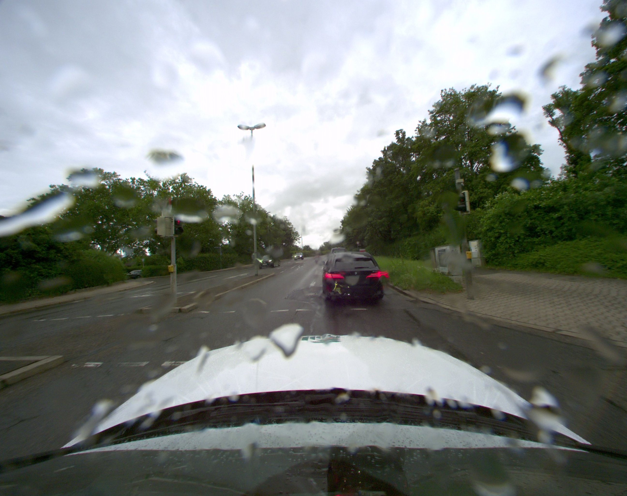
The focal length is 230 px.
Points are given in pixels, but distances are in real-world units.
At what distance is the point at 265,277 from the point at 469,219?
12.8m

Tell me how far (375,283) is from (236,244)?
126ft

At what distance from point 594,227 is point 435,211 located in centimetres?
851

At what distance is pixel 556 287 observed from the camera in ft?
22.3

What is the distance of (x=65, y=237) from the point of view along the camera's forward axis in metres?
13.4

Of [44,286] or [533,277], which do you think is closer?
[533,277]

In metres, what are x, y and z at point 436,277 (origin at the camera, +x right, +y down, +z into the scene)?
(4.31, 1.12, 8.51)

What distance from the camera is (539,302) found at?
5535mm

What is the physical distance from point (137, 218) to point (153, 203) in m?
2.60

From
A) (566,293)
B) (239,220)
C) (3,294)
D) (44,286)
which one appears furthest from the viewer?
(239,220)

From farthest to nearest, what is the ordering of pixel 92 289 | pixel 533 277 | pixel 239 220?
pixel 239 220 → pixel 92 289 → pixel 533 277

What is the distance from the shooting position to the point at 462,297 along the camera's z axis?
21.6ft

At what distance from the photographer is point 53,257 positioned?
40.8 ft

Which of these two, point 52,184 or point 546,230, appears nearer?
point 546,230

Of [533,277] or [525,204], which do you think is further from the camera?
[525,204]

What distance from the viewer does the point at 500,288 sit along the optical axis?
7.20 meters

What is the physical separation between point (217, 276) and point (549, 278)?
64.6 ft

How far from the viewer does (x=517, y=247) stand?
35.4ft

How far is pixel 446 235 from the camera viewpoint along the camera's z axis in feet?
51.2

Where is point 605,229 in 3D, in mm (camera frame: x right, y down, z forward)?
(11248, -653, 9190)

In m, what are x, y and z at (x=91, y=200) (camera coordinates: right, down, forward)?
(-32.69, -6.50, 33.90)

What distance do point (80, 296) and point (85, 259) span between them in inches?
178

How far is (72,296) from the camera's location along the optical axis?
1183 centimetres
